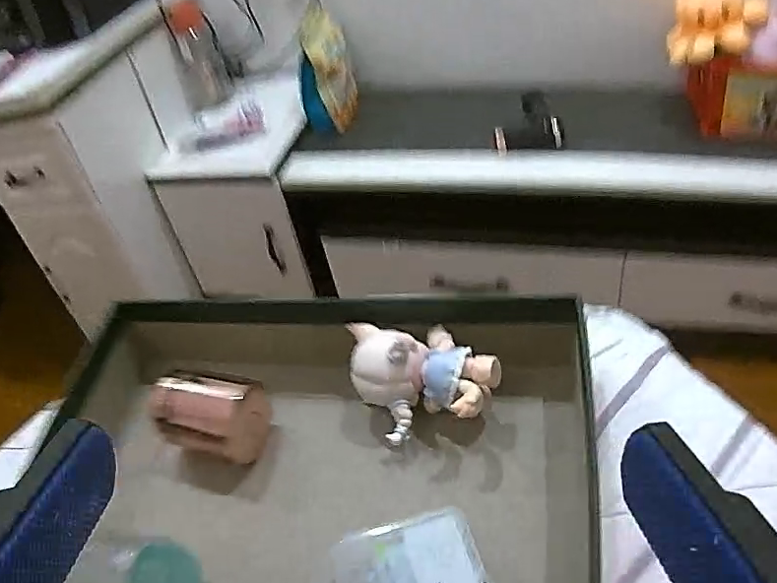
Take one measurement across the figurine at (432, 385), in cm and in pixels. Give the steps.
Physical span ~ 7.4 cm
Opposite edges: (354, 385), (497, 385)
Apparent span = 497 - 354 = 143 px
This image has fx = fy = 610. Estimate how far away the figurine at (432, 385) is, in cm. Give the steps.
Distance = focal length * physical span / apparent span = 610 * 7.4 / 143 = 31.6 cm
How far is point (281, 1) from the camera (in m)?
1.270
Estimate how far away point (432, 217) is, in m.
1.153
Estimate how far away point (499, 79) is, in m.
1.276
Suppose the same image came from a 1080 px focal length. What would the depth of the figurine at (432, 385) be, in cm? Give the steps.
Distance = focal length * physical span / apparent span = 1080 * 7.4 / 143 = 55.9 cm
